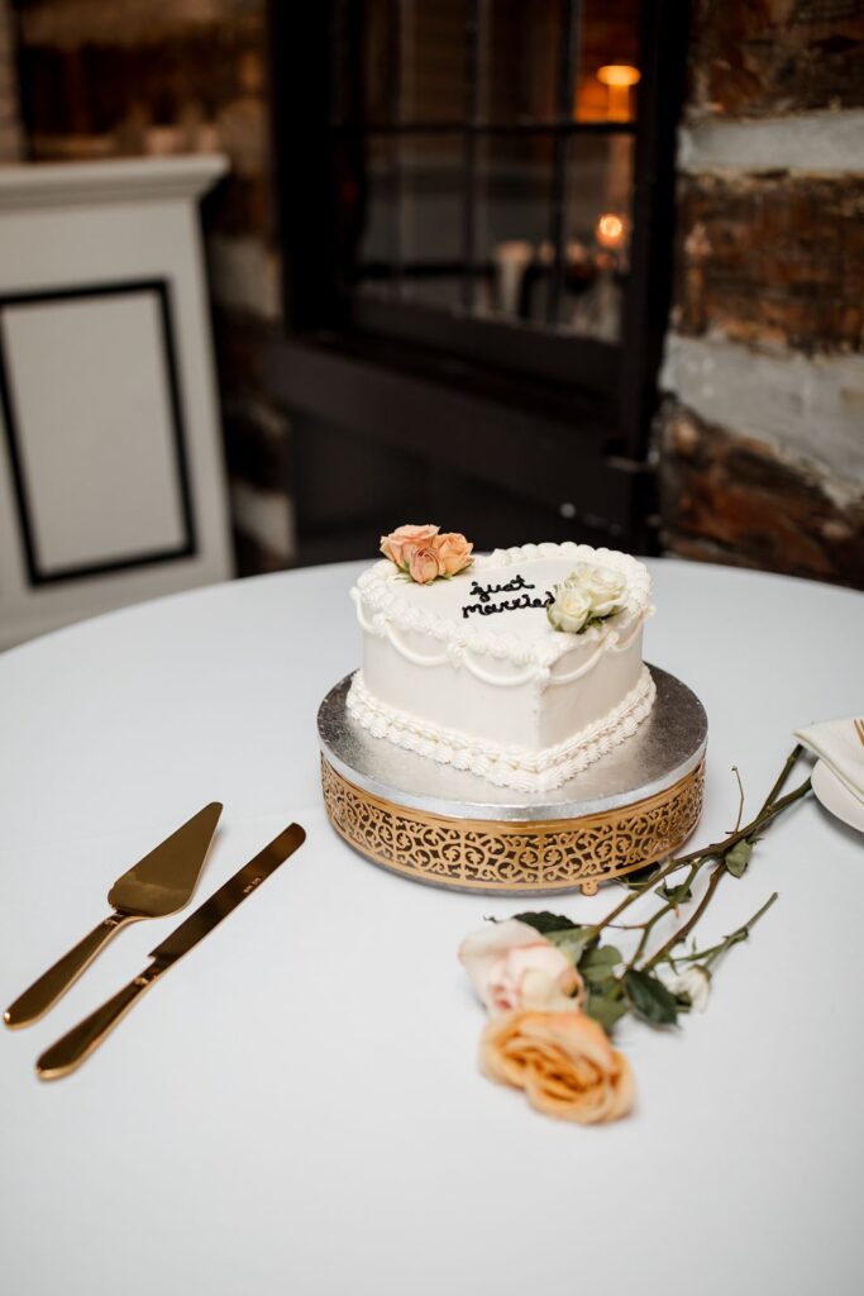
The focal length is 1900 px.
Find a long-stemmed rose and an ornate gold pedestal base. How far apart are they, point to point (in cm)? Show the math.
Long-stemmed rose: pixel (607, 977), depth: about 130.0 cm
Ornate gold pedestal base: pixel (514, 841), depth: about 143.4 cm
Difference in the image plane: about 10.0 cm
Depth difference = 143.4 - 130.0 = 13.4 cm
Distance = sqrt(difference in the image plane^2 + depth difference^2) = sqrt(10.0^2 + 13.4^2) = 16.7 cm
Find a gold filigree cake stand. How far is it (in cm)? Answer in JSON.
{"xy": [514, 822], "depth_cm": 142.8}
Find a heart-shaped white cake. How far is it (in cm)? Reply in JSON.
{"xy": [502, 657], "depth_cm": 145.5}
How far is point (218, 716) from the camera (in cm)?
177.0
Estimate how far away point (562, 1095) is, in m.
1.22
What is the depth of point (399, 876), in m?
1.50
